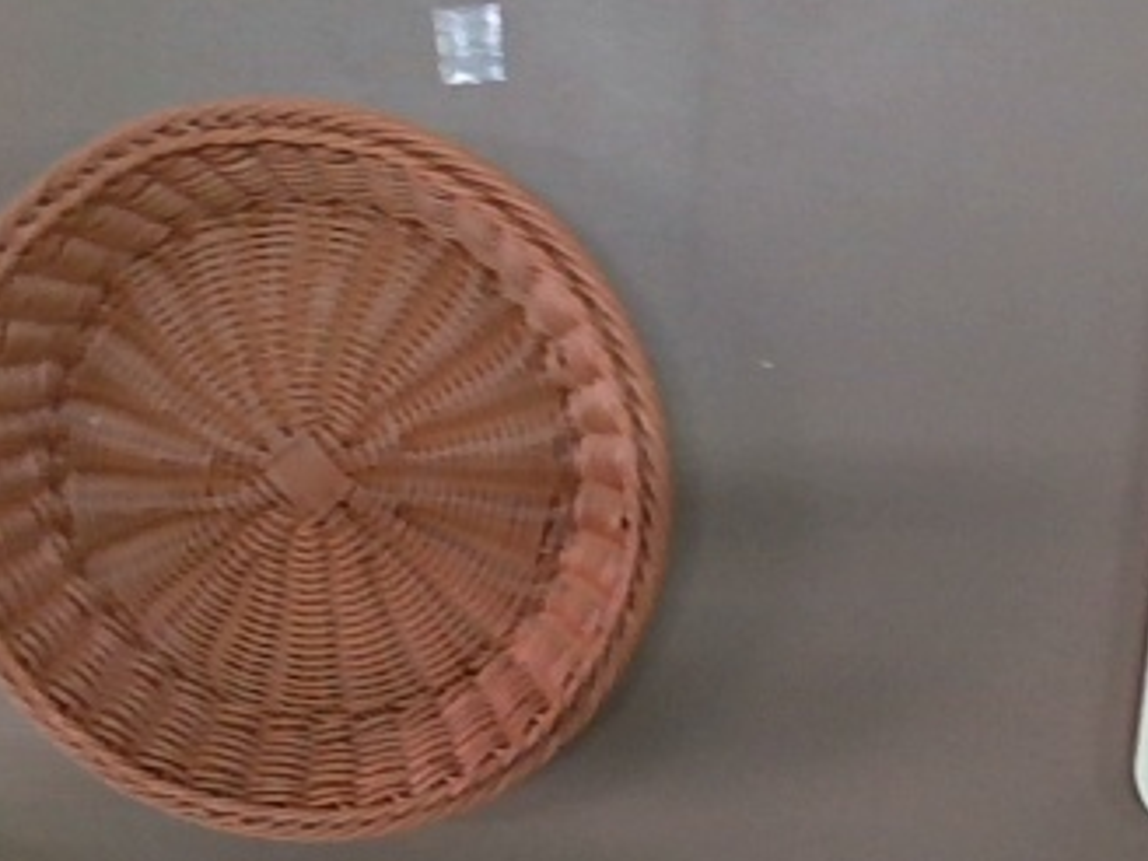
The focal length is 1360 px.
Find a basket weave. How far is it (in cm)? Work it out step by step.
Position in the image: (295, 474)
Edges: (292, 103), (292, 838)
Apparent size = 838 - 103 = 735 px
Real size ≈ 28.9 cm
Distance from the camera = focal length × real size / apparent size = 1360 × 28.9 / 735 = 53.5 cm
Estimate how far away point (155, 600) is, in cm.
58.0
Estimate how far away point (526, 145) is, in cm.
55.0
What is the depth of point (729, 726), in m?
0.602
